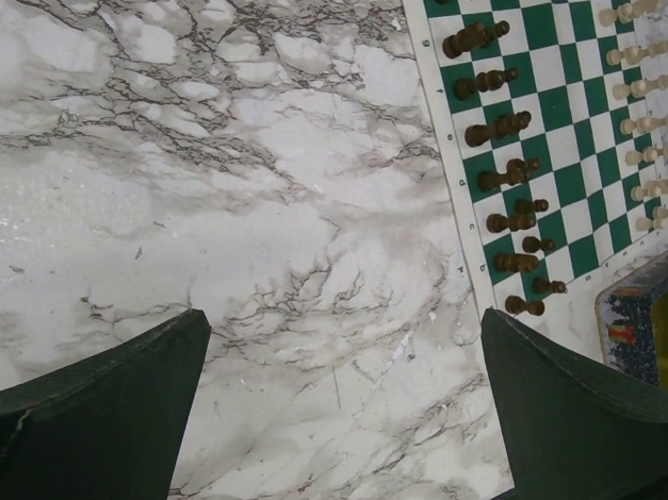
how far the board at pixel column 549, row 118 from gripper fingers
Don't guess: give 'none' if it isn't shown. 365 mm
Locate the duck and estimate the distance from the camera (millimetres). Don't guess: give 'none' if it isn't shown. none
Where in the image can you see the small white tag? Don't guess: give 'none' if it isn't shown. none
